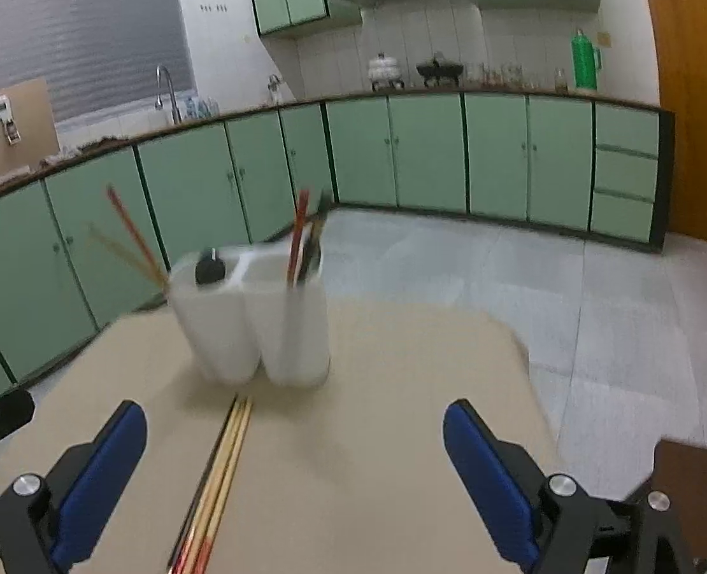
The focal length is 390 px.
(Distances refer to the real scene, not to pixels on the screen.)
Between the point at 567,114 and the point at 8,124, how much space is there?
2.536 m

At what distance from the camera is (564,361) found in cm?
109.3

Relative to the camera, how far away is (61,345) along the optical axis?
123.0 centimetres

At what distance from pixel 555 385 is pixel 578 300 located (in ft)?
1.748

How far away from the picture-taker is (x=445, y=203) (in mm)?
2262

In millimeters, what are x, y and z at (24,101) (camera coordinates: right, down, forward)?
(-1316, -807, 1045)

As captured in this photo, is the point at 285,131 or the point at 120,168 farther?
the point at 285,131

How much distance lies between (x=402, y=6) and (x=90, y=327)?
270.9 centimetres

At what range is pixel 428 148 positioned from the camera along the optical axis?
2147 millimetres

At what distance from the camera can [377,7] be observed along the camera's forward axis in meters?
2.267

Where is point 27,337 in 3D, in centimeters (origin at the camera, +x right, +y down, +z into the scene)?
(-122.6, 18.6, 109.4)

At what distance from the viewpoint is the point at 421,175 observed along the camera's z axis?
2.255 m

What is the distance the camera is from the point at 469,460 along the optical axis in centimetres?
9.4

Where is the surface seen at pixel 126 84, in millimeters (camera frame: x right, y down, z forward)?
(-1216, -1163, 1695)

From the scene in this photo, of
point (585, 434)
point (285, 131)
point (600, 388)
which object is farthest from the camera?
point (285, 131)

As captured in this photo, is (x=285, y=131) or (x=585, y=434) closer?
(x=585, y=434)

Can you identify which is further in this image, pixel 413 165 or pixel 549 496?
pixel 413 165

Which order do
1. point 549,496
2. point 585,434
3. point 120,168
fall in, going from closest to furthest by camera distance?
point 549,496 < point 585,434 < point 120,168

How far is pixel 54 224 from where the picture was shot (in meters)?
1.136

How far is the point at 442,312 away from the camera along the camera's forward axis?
1.565ft

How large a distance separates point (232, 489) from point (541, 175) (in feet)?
6.817

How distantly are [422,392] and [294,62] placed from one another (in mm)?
3098

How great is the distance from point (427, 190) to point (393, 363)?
80.03 inches
